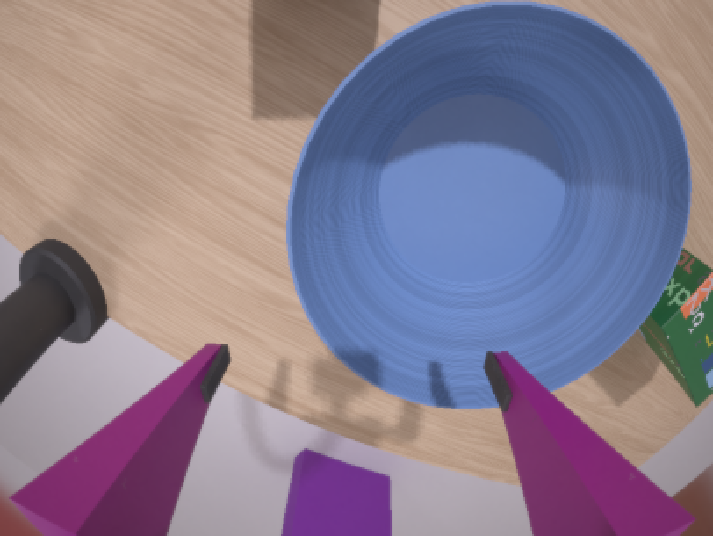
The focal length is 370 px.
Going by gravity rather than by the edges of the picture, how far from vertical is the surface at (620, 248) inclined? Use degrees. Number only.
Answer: 27
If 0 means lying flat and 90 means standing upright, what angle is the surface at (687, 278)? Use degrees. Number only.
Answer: 90
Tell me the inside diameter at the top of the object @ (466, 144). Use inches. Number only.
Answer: 7.2
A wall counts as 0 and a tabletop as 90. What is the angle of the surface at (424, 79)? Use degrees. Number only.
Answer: 31
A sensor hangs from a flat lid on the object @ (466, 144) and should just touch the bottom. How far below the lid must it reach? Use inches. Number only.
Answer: 2.8
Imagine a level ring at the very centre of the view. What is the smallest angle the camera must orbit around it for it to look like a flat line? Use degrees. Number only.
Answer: 62
